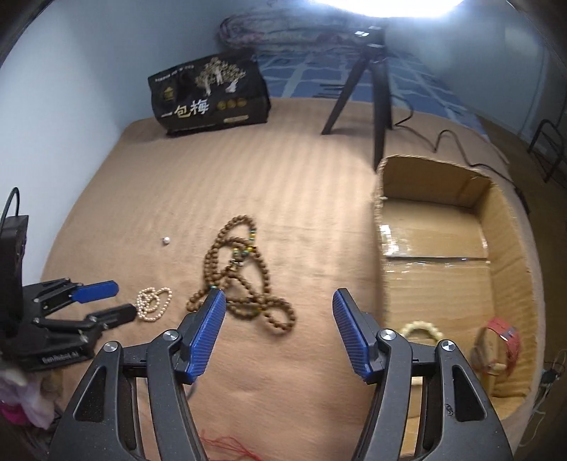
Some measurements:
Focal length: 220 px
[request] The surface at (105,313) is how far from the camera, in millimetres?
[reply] ~135 mm
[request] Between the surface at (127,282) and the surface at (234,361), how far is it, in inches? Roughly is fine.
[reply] ~7 in
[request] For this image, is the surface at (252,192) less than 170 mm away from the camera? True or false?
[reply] false
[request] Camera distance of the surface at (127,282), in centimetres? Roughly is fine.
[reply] ~24 cm
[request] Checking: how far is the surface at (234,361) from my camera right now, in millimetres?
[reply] ~176 mm
